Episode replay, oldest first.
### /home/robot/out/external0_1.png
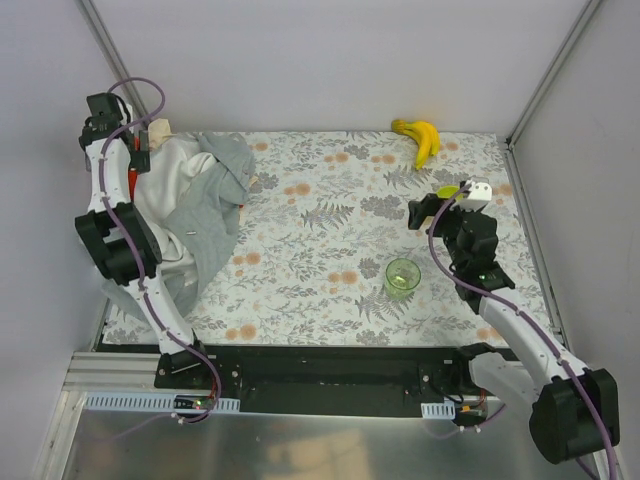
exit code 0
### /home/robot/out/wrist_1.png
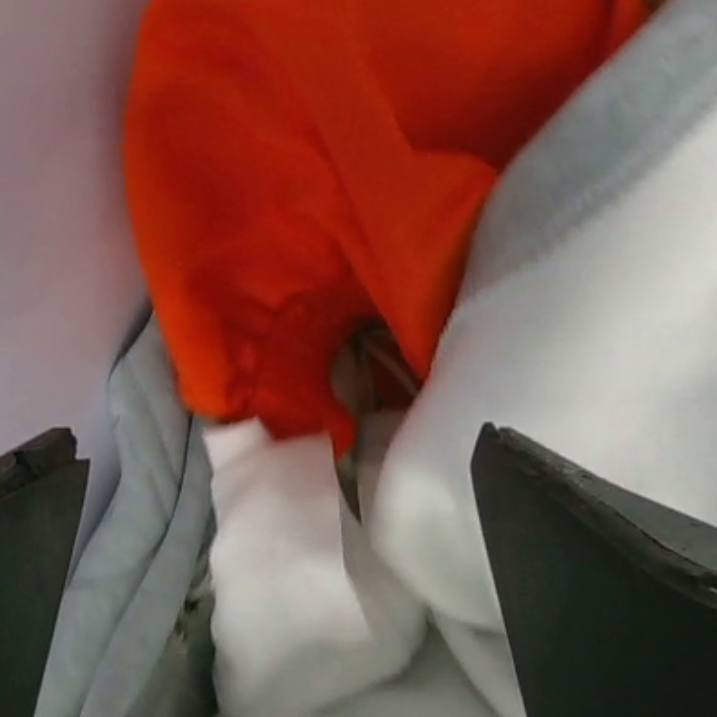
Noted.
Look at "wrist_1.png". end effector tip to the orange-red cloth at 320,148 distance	7.6 centimeters
